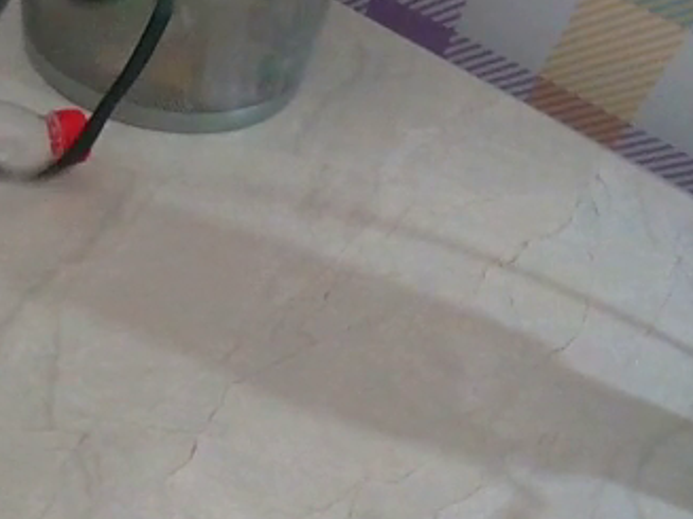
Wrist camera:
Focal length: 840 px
From the camera's point of view, is the spot at x=441, y=443 or the spot at x=234, y=18 farther away?
=> spot at x=234, y=18
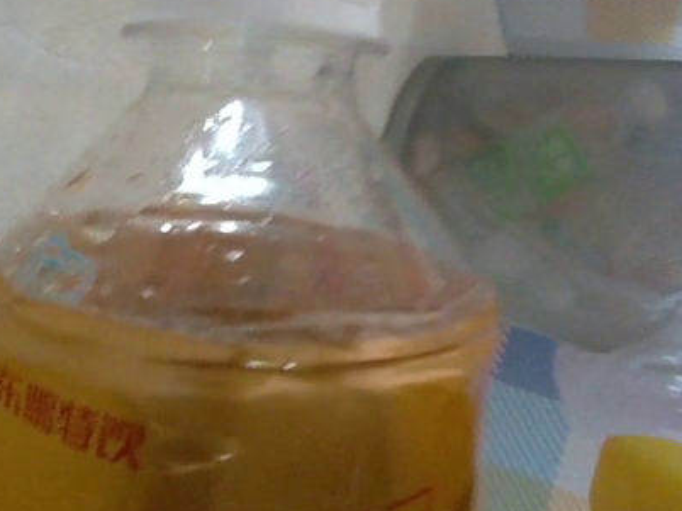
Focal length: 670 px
From the camera's point of view, is the spot at x=44, y=21 or the spot at x=604, y=274 farther away?
=> spot at x=604, y=274
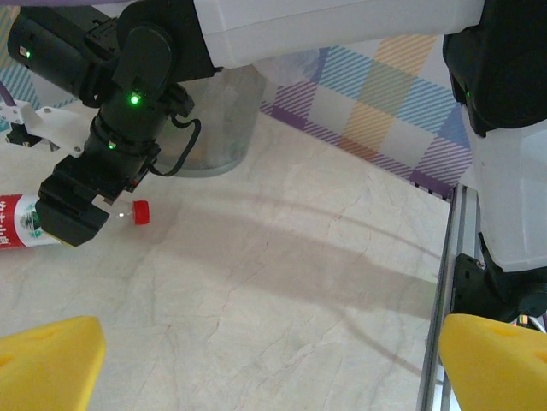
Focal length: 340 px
From the camera's point of view, is the spot at x=485, y=55 or the spot at x=517, y=333 farther away?
=> spot at x=485, y=55
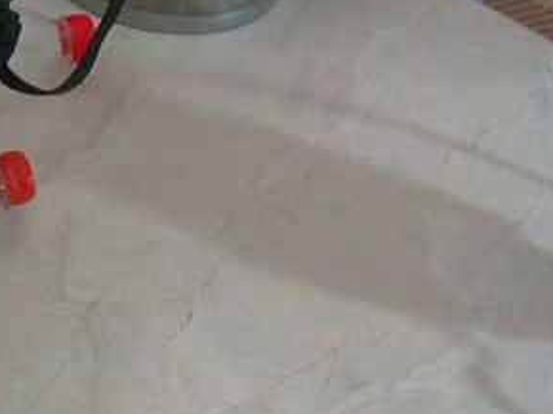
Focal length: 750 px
From the camera's point of view, is the spot at x=185, y=281 or the spot at x=290, y=103 farther away?
=> spot at x=290, y=103
